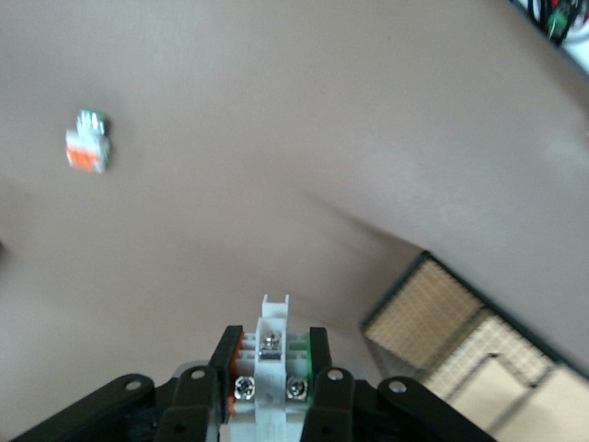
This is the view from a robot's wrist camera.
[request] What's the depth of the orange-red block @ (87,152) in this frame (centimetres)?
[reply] 41.2
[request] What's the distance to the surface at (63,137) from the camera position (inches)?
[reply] 16.9
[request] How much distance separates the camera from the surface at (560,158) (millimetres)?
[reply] 508
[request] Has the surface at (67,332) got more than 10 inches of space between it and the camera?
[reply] yes
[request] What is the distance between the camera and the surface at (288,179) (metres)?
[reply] 0.475
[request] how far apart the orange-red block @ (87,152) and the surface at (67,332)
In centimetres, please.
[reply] 27.3
